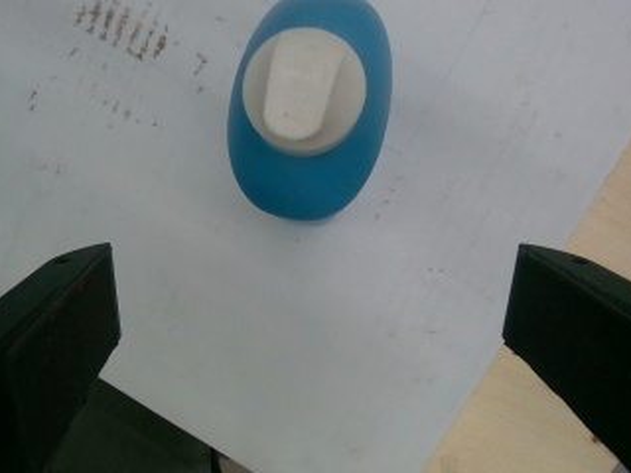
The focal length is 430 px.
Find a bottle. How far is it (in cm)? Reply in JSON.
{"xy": [304, 182], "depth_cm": 13.6}
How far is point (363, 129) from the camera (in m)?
0.13
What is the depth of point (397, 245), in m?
0.29
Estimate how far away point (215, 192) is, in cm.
30.8
